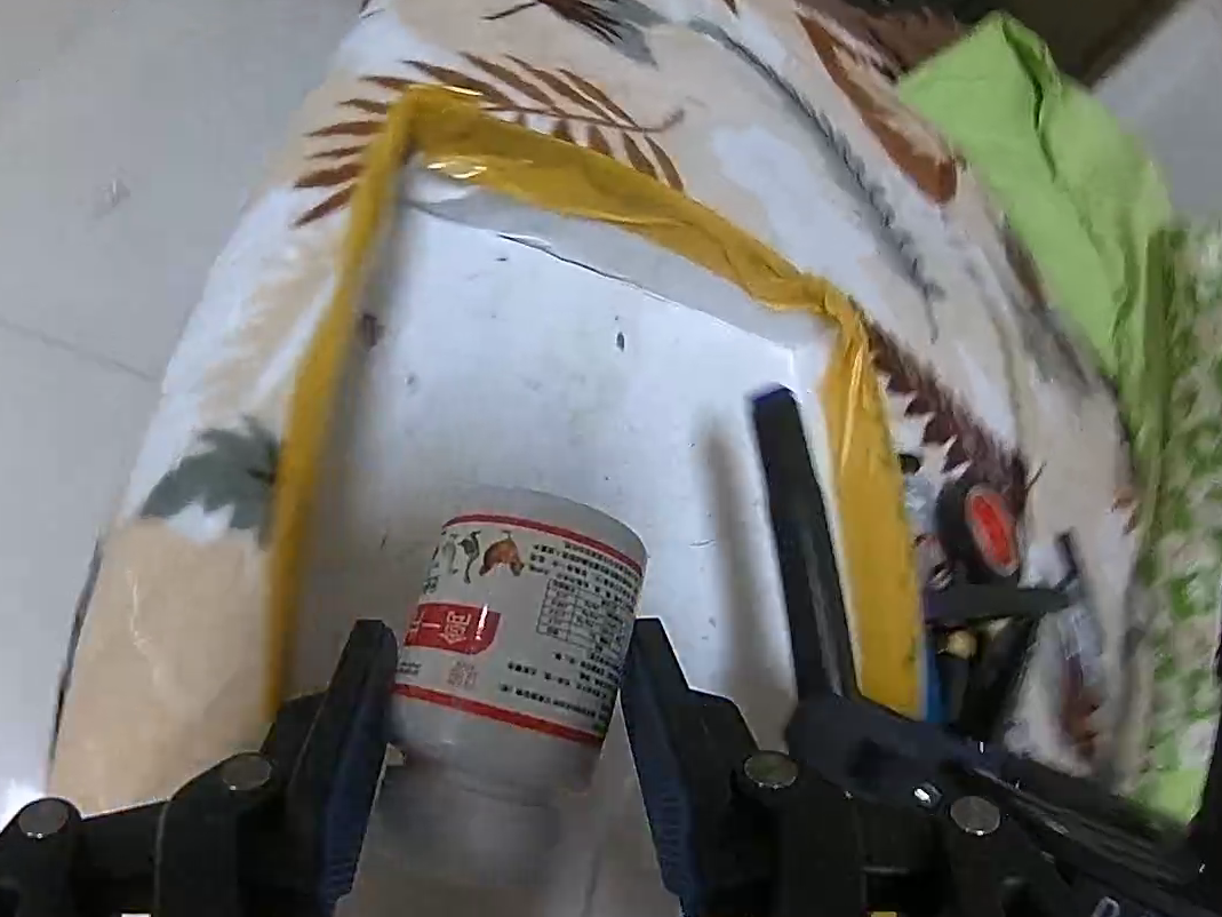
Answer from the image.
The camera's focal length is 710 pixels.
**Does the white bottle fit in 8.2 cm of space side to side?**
Yes.

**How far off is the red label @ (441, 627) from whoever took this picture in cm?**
Roughly 10.6 cm.

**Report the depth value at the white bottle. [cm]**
Roughly 10.1 cm.

